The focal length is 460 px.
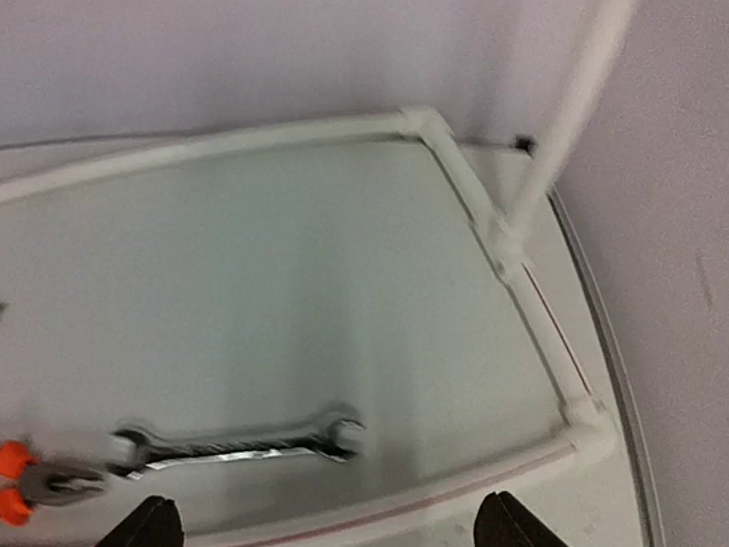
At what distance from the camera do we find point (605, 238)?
1.359 ft

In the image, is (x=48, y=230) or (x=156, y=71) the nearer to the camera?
(x=48, y=230)

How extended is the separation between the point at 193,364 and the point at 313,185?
0.205m

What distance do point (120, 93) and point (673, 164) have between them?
1.873 feet

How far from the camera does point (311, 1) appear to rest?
16.05 inches

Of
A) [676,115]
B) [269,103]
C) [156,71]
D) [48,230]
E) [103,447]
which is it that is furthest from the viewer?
[269,103]

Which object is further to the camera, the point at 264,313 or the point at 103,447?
the point at 264,313

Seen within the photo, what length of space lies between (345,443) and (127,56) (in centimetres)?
45.0

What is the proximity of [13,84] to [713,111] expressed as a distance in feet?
2.315

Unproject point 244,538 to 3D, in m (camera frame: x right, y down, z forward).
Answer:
(-0.074, 0.167, 0.248)

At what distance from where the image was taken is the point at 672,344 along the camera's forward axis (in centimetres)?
32.1

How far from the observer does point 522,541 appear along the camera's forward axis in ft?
0.241

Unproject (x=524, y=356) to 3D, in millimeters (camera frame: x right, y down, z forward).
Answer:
(129, 65, 348)

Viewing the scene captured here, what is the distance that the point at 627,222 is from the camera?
384mm

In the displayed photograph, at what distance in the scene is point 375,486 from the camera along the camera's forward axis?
0.279 m

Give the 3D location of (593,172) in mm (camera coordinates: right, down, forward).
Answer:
(239, -106, 429)

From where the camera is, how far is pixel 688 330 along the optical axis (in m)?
0.304

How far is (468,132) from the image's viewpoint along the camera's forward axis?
0.571m

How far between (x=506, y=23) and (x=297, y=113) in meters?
0.266

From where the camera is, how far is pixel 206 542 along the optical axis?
0.242 metres

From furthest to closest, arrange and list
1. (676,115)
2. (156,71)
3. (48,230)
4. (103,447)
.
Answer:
(156,71)
(48,230)
(676,115)
(103,447)

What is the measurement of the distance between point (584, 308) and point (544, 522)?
0.190 m

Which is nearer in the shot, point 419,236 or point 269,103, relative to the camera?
point 419,236
